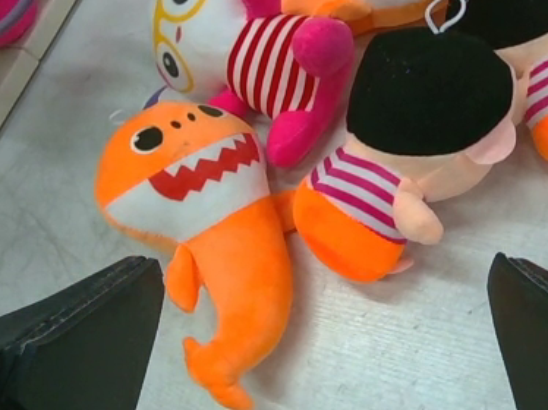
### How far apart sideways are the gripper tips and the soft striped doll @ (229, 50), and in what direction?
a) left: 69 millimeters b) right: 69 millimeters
a) left: 69 millimeters

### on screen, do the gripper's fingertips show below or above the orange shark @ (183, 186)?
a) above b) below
b) below

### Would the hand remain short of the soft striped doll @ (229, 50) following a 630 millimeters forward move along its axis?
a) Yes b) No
b) No

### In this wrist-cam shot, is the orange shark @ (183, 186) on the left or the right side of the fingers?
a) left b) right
a) left

